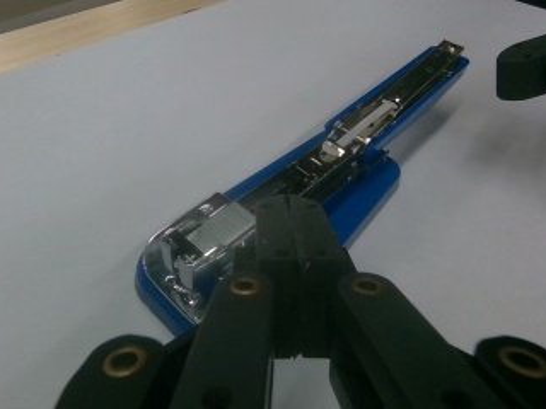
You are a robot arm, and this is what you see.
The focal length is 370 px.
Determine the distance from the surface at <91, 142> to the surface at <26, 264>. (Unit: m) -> 0.076
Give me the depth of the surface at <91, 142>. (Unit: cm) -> 19.3
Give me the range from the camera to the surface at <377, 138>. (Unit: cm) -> 17.3
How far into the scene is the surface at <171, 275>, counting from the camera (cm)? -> 12.7
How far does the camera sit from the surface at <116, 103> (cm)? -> 21.7
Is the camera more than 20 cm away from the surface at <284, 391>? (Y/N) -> N
